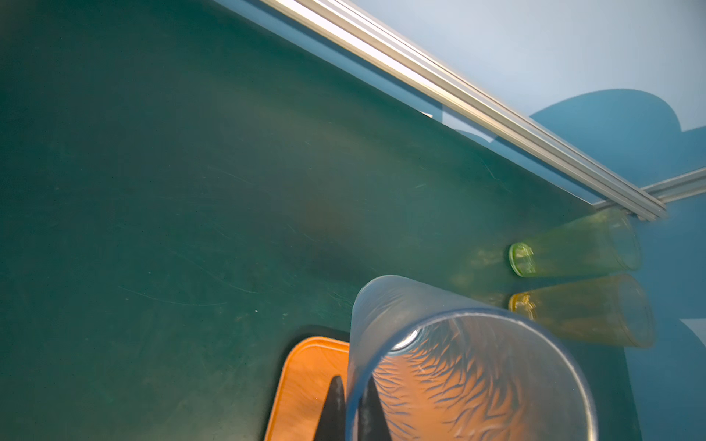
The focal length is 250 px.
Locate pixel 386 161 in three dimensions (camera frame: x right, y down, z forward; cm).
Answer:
(5.8, -11.4, 37.1)

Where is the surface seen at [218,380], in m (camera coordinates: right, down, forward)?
(-0.118, 0.117, 0.226)

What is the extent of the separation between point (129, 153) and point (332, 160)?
8.34 inches

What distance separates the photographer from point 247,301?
9.86 inches

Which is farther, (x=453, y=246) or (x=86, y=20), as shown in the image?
(x=453, y=246)

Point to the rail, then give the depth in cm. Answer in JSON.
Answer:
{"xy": [458, 96], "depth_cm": 35.8}

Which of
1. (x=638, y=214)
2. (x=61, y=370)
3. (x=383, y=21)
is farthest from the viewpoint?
(x=638, y=214)

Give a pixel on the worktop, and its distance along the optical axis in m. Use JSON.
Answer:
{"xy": [153, 192], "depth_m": 0.239}

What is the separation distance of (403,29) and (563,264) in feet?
1.271

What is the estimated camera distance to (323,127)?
33.8cm

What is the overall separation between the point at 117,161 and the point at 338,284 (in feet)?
0.807

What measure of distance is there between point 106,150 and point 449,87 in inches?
15.95

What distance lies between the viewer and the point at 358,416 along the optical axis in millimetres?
73

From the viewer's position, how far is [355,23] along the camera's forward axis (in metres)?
0.281

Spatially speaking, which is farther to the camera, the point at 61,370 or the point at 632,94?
the point at 632,94

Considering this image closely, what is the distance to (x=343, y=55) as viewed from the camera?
36.6cm

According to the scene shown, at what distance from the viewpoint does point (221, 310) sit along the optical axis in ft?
0.786

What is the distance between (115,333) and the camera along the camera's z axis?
0.205 meters

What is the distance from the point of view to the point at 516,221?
0.475 m
